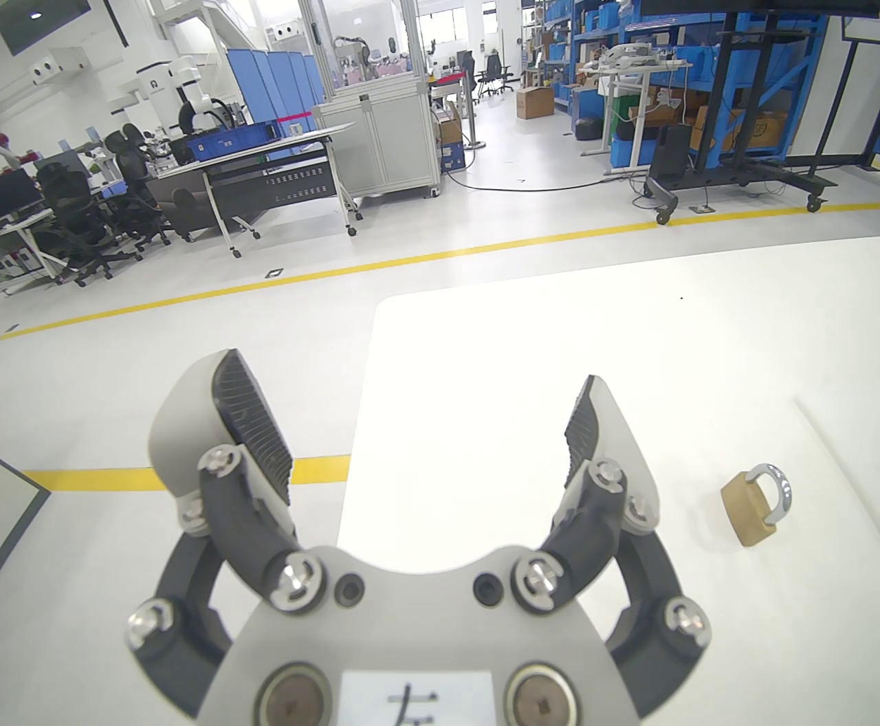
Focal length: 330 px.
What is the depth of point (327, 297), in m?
1.975
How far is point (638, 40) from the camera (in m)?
2.638
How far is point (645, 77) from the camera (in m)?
2.284
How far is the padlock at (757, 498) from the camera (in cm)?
21.2
